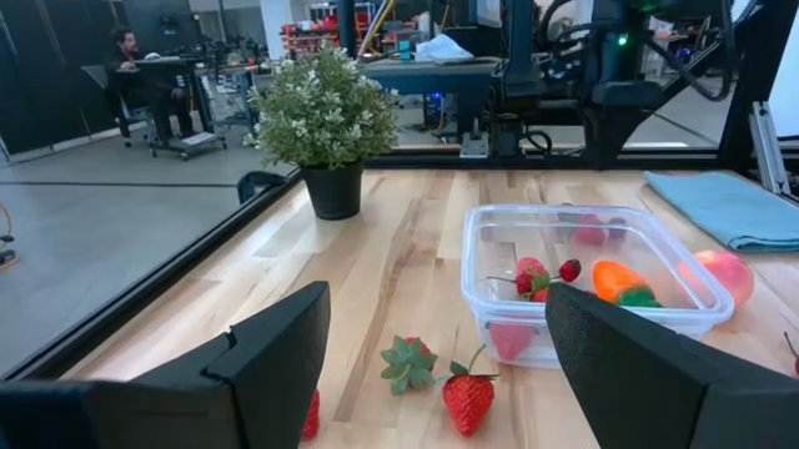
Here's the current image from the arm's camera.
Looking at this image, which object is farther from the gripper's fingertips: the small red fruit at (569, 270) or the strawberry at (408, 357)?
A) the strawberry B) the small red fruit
B
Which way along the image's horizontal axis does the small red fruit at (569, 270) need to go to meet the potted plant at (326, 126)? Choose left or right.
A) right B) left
B
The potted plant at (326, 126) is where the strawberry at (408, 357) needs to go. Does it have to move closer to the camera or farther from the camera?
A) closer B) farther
B
